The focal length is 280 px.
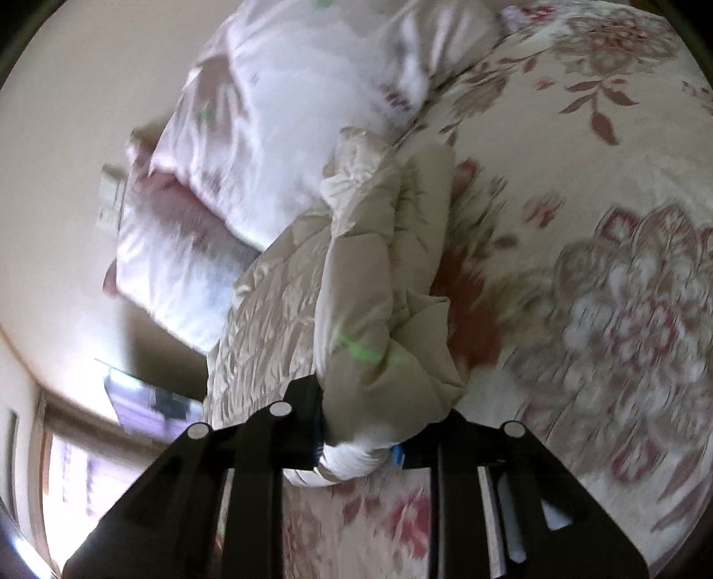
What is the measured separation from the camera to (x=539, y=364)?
4.24 inches

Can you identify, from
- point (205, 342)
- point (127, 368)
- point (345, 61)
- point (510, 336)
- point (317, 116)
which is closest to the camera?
point (510, 336)

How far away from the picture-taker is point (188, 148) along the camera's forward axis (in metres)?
0.320

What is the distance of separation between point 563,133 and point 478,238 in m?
0.106

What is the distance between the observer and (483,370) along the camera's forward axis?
13.2 centimetres

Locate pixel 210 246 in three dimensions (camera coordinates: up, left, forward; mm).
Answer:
(83, 263, 441)

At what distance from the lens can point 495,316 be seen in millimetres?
140

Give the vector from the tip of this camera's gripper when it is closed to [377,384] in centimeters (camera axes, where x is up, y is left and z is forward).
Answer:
(1.1, -0.5, -5.5)

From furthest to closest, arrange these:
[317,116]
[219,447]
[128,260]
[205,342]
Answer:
1. [205,342]
2. [128,260]
3. [317,116]
4. [219,447]

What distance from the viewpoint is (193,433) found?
6.3 cm

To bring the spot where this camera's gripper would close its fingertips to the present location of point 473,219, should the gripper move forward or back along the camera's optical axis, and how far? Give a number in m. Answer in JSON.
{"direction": "forward", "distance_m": 0.048}

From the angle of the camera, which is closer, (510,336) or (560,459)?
(560,459)

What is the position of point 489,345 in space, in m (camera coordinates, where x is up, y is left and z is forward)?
(-0.029, -0.073, 0.136)

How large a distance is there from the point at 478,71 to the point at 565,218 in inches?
9.91

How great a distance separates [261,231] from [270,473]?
15.61 inches

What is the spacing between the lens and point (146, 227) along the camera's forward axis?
407 millimetres

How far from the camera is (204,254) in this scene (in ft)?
1.460

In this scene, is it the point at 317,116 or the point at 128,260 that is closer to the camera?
the point at 317,116

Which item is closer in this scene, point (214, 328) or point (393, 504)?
point (393, 504)

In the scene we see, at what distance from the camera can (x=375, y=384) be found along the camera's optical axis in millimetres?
75

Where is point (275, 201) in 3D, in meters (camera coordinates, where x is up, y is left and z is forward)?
(0.128, 0.113, 0.356)

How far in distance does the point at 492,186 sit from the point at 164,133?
462 millimetres

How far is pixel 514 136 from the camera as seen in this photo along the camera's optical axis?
164 mm

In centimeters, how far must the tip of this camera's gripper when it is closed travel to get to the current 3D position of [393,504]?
9.9

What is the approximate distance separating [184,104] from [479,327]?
45.9cm

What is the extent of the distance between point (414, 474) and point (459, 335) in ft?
0.293

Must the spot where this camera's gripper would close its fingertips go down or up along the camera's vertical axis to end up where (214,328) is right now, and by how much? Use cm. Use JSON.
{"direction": "down", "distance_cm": 4.4}
